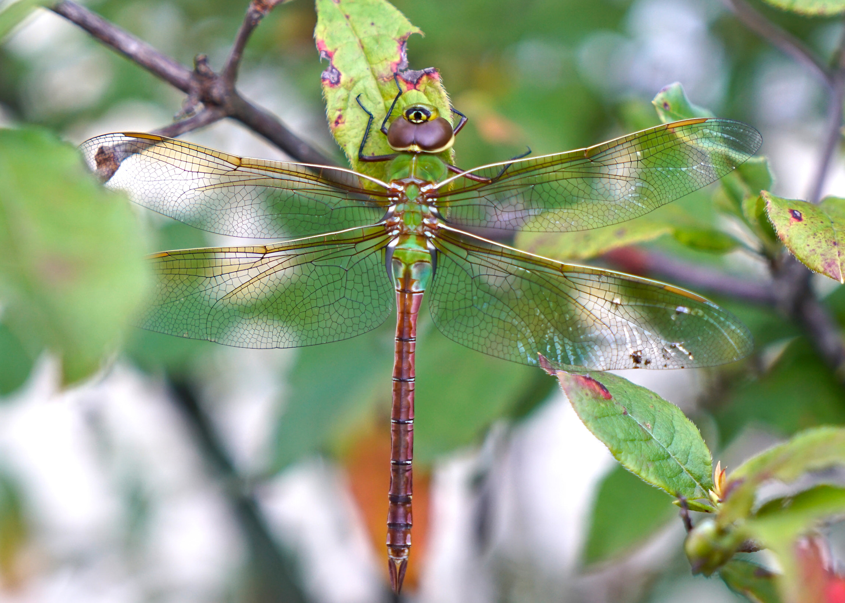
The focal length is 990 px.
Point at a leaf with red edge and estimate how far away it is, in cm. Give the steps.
Position in the image: (641, 431)
Edges: (541, 356), (712, 486)
Apparent size = √((712 − 541)² + (486 − 356)²) = 215 px
Actual size ≈ 3.4 cm
Distance from the camera = focal length × actual size / apparent size = 990 × 3.4 / 215 = 15.7 cm
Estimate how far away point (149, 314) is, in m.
0.20
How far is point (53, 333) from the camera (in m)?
0.12
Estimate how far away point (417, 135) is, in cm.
19.4
